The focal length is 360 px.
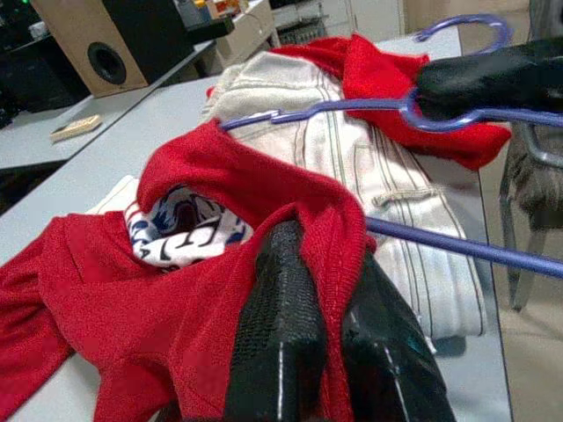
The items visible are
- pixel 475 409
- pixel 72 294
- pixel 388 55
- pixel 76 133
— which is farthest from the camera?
pixel 76 133

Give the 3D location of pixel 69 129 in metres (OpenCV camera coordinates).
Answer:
(-0.475, -0.183, 0.798)

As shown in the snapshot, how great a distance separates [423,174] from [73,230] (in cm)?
32.4

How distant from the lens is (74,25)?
2.881 ft

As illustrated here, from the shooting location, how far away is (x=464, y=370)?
208mm

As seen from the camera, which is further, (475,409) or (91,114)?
(91,114)

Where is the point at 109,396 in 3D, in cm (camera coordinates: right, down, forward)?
(-9.2, 9.9, 19.0)

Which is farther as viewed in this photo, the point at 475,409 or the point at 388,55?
the point at 388,55

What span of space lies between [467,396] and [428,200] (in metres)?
0.145

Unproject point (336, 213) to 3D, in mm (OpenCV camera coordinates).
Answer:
(11, 0, 75)

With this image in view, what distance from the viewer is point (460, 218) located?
29.2cm

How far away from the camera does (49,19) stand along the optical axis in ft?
2.922

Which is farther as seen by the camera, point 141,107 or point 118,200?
point 141,107

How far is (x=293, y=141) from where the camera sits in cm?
37.8

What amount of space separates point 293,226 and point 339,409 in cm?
3.6

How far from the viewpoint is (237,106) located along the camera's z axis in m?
0.404

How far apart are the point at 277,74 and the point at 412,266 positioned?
0.291m

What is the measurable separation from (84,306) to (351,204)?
0.757 feet

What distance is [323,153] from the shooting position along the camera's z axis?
0.358 metres

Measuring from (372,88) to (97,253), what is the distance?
0.965 feet

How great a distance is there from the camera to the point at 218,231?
0.681ft

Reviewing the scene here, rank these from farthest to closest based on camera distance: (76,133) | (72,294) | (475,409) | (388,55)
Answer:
(76,133)
(388,55)
(72,294)
(475,409)

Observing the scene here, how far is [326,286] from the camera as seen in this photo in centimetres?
6.2
